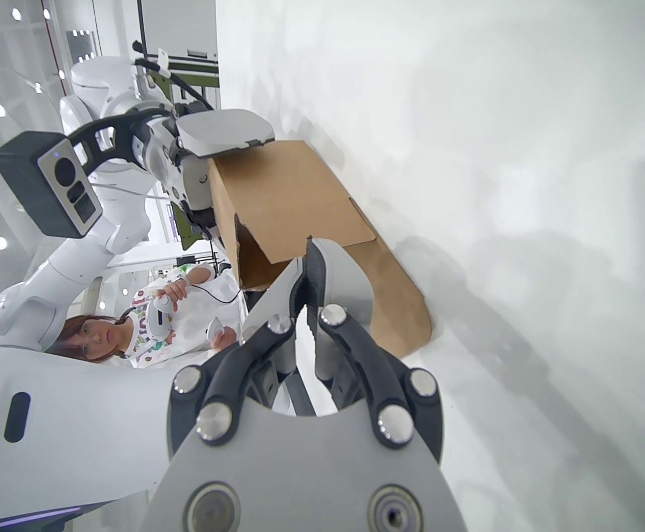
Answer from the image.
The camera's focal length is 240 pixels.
What depth does the camera see the spot at pixel <135, 77> at in centimetres? Round it. Answer in a sentence.
The spot at pixel <135, 77> lies at roughly 21 cm from the camera.
For this image, determine the depth of the spot at pixel <501, 448>. Report lengths in centimetres. Round it. Answer in a sentence.
The camera is separated from the spot at pixel <501, 448> by 9 cm.
What distance is the spot at pixel <419, 189> from the camera at in centimetres? Round it. Answer in a sentence.
The spot at pixel <419, 189> appears at a camera distance of 11 cm.
camera to the spot at pixel <258, 34> distance pls
Report lengths in centimetres. Round it. Answer in a sentence.
Seen from the camera, the spot at pixel <258, 34> lies at a depth of 27 cm.
Could you check which is nearer to the camera, the spot at pixel <130, 158> or the spot at pixel <195, 340>? Answer in a sentence.
Out of the spot at pixel <130, 158> and the spot at pixel <195, 340>, closest to the camera is the spot at pixel <130, 158>.
Is distance camera to the spot at pixel <83, 217> smaller than 38 cm? (Y/N)
Y
